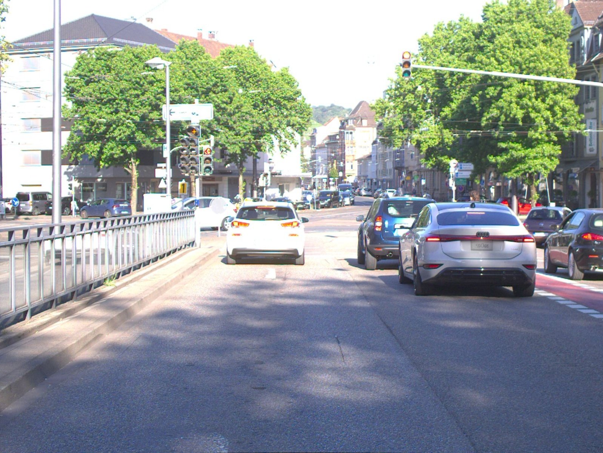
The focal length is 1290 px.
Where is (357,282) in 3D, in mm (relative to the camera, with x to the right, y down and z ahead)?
(1025, 1007, 23612)

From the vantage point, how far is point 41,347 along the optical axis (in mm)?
11797

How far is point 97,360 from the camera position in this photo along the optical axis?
39.8 feet

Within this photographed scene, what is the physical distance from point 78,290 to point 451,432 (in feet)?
26.5

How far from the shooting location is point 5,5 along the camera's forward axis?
222 feet

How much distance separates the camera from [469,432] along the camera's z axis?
8.74 m

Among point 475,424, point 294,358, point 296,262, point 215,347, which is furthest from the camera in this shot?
point 296,262

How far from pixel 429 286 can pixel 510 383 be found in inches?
366

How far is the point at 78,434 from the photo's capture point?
8.40 metres

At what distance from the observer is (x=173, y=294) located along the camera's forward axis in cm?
2002

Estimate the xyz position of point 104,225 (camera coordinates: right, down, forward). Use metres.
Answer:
(-2.72, -0.01, 17.85)

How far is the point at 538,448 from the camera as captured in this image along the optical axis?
8226 millimetres

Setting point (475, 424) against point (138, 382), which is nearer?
point (475, 424)

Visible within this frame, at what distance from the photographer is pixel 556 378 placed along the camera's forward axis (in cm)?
1143

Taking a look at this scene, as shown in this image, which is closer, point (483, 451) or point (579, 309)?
point (483, 451)

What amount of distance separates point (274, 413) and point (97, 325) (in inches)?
201

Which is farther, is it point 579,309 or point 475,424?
point 579,309

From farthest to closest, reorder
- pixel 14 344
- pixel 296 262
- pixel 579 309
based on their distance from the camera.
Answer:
pixel 296 262 → pixel 579 309 → pixel 14 344

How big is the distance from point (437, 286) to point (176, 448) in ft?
41.7

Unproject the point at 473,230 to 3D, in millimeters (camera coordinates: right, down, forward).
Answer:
(2623, 65, 19678)

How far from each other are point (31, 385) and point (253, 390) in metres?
1.74

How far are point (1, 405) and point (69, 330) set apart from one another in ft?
15.1

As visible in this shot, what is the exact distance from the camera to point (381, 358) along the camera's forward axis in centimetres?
1253
